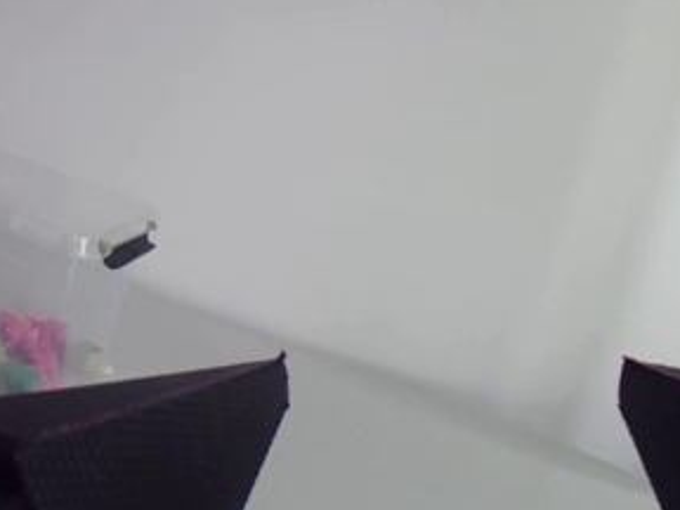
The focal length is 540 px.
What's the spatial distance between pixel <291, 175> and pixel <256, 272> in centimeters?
15.2

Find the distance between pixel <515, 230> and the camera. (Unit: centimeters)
75.5

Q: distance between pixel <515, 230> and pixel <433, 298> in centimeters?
15.9

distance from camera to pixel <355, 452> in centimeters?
54.1

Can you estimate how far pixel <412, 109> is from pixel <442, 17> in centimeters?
14.5

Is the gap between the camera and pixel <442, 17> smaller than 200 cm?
yes

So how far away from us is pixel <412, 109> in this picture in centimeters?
74.0

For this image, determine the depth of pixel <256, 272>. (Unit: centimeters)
80.0

